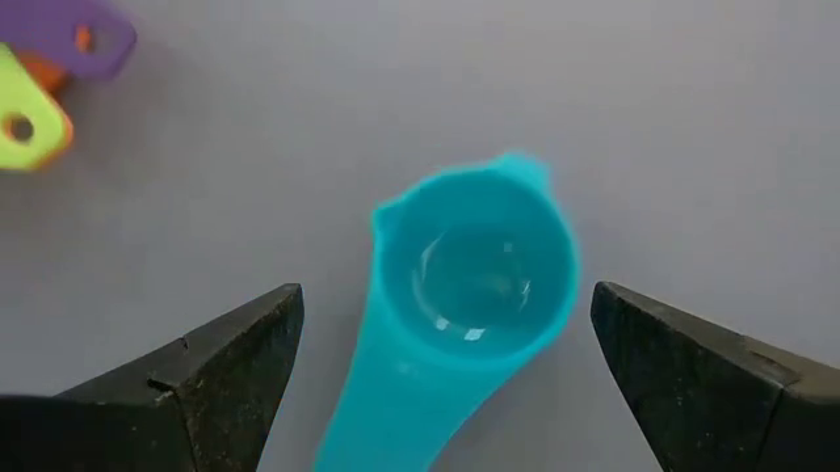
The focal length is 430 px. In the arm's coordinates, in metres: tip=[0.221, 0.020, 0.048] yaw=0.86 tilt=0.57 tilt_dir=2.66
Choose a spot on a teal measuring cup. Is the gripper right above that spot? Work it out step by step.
Teal measuring cup: at (479, 268)
Spot straight below the gripper: (468, 315)
Error right in the picture ≈ 0.005 m
Error up in the picture ≈ 0.017 m
Picture right, in the arm's axes = (cos(yaw), sin(yaw)) = (cos(0.86), sin(0.86)) = (0.652, 0.758)
Picture up, in the arm's axes = (-sin(yaw), cos(yaw)) = (-0.758, 0.652)
Move = error right · picture right + error up · picture up = 0.005 · (0.652, 0.758) + 0.017 · (-0.758, 0.652) = (-0.010, 0.015) m
Goal = tip + move = (0.221, 0.020) + (-0.010, 0.015) = (0.211, 0.035) m
Length of the move = √((-0.010)² + 0.015²) = 0.018 m
Lined up (within 0.02 m)? 0.018 < 0.02, so yes
